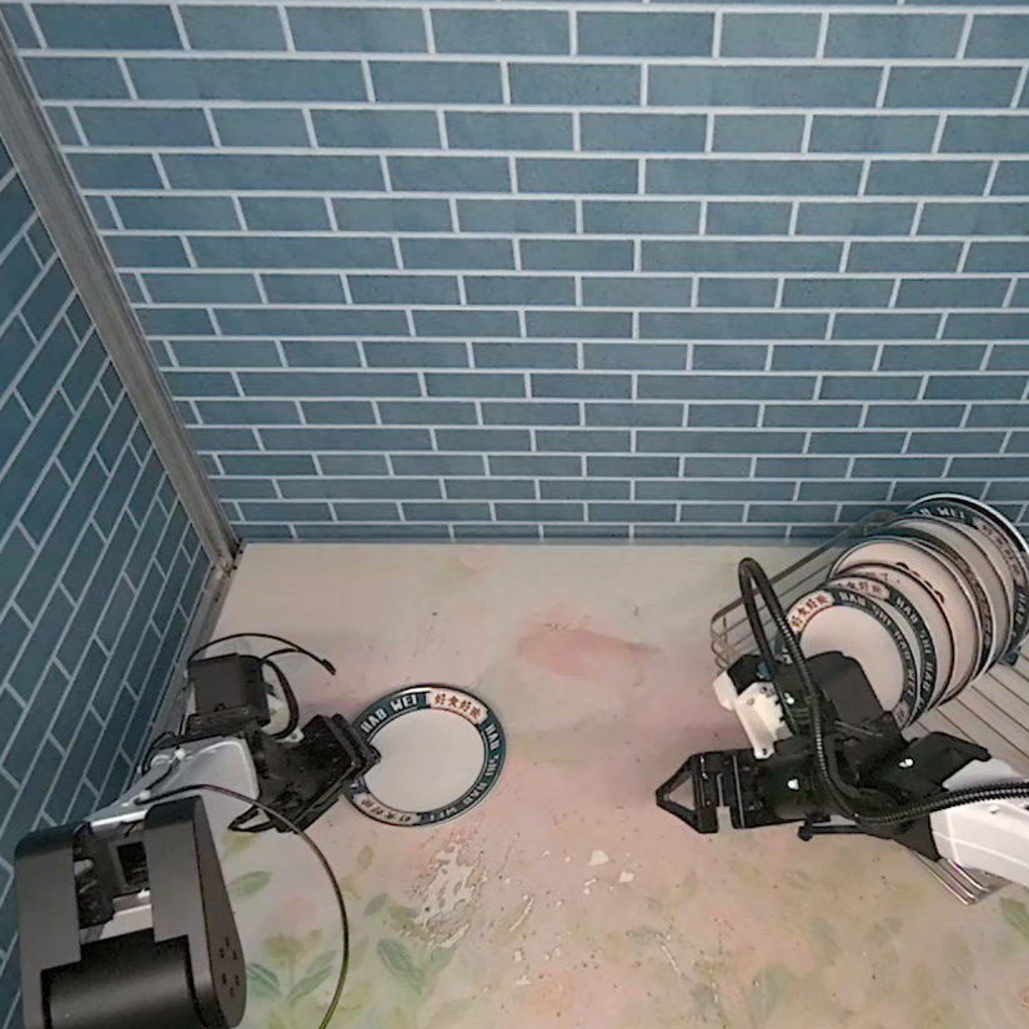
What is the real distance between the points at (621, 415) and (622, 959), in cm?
62.0
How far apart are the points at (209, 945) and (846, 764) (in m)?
0.43
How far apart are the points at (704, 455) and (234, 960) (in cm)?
82.1
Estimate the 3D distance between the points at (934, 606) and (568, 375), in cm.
48.6
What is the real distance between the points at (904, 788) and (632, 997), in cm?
38.1
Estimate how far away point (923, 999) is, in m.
0.86
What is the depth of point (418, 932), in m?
0.90
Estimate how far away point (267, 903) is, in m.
0.92
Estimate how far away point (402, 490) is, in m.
1.20
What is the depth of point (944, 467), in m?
1.18
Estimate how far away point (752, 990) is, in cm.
86.6
